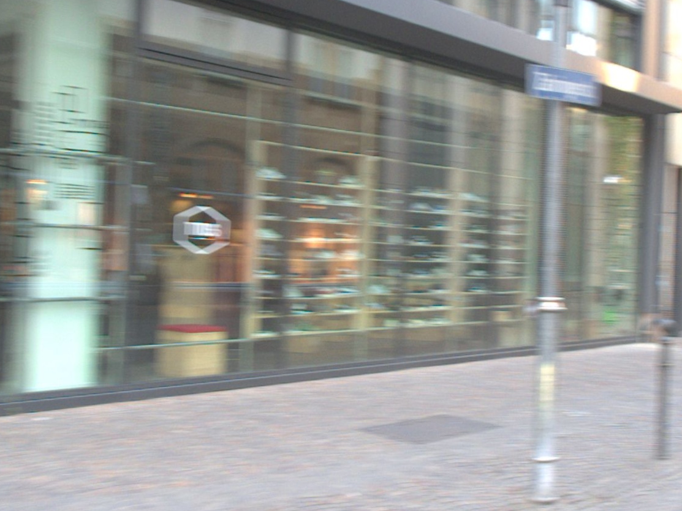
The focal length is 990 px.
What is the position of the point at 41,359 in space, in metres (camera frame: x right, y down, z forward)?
(-2.67, 0.89, 8.85)

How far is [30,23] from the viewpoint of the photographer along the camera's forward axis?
8887mm

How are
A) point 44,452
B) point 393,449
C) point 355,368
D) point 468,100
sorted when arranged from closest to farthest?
point 44,452 → point 393,449 → point 355,368 → point 468,100

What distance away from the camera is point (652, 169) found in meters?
17.2

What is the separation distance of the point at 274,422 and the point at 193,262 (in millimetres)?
3499

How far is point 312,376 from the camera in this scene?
10.8 m

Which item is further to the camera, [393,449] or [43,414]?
[43,414]

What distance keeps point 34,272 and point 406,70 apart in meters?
5.67

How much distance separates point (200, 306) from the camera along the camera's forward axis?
11327 mm

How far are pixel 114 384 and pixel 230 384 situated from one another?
1.36m

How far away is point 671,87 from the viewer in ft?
52.3

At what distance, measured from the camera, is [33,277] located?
8.72 metres

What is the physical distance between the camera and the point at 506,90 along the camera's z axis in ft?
47.2

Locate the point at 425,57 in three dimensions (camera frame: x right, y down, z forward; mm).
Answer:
(1122, -2516, 13119)

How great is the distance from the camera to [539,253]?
1473 cm

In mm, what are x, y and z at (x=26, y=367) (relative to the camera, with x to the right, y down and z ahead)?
(-2866, 973, 9028)

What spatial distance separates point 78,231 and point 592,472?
4.94 meters

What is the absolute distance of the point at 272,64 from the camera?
10.3 m

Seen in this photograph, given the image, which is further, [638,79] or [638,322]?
[638,322]

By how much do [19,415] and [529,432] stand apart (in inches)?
165

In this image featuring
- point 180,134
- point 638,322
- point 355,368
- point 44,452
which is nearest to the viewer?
point 44,452

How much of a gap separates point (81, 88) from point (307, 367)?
3.76 m
